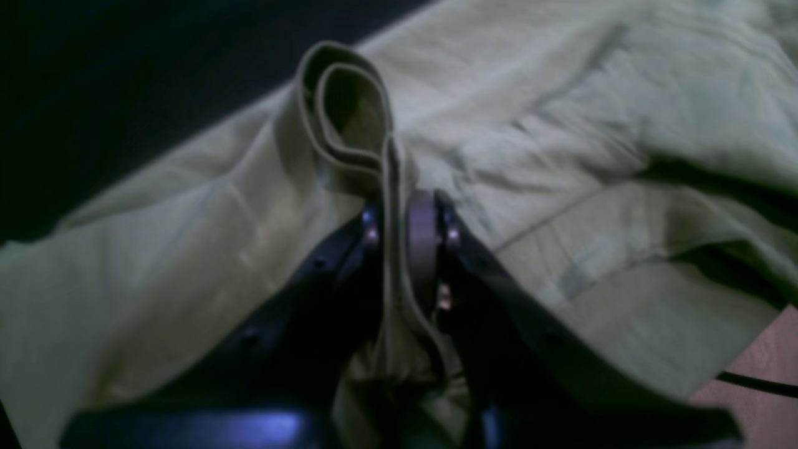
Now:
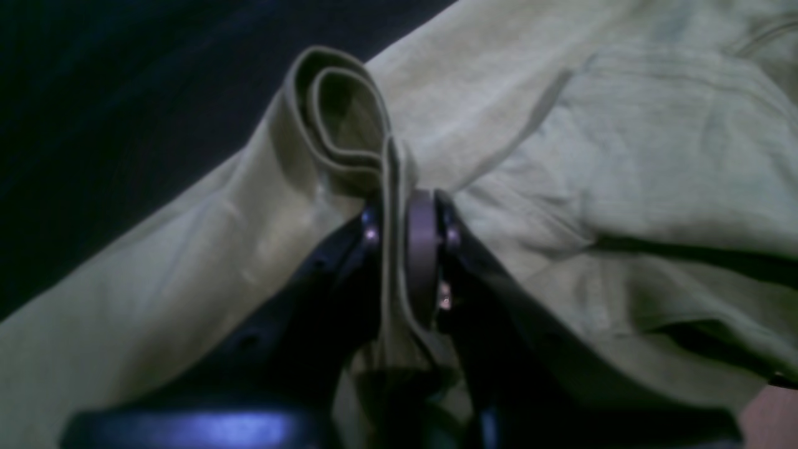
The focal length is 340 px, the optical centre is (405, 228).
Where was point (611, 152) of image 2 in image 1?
[664, 93]
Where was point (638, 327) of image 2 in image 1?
[671, 251]
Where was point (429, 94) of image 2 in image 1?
[500, 34]
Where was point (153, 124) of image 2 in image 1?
[244, 36]
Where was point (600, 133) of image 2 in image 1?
[655, 77]
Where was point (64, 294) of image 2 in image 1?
[152, 179]
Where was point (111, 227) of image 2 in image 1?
[200, 124]
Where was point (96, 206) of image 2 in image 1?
[185, 104]
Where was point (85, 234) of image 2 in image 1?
[173, 128]
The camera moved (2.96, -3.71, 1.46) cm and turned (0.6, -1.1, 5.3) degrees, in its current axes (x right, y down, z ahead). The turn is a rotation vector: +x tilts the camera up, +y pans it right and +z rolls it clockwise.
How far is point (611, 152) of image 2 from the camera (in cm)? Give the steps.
Same point in image 1: (664, 93)
Lens distortion: small
Corrected for the turn = (664, 93) rotated by (-0.6, 1.1, -5.3) degrees = (660, 71)
Disparity in y = 71 - 152 = -81 px
Pixels from centre = 71 - 228 = -157 px
Depth = (focal length · move down - pixels from centre · move ahead) / disparity = (340 · (-3.71) - (-157) · 1.46) / (-81) = (-1261.4 - (-229.22)) / (-81) = -1032.18 / (-81) = 12.7 cm
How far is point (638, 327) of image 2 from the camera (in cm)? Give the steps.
Same point in image 1: (671, 251)
Lens distortion: small
Corrected for the turn = (671, 251) rotated by (-0.6, 1.1, -5.3) degrees = (683, 230)
Disparity in y = 230 - 327 = -97 px
Pixels from centre = 230 - 228 = 2 px
Depth = (focal length · move down - pixels from centre · move ahead) / disparity = (340 · (-3.71) - 2 · 1.46) / (-97) = (-1261.4 - 2.92) / (-97) = -1264.32 / (-97) = 13.0 cm
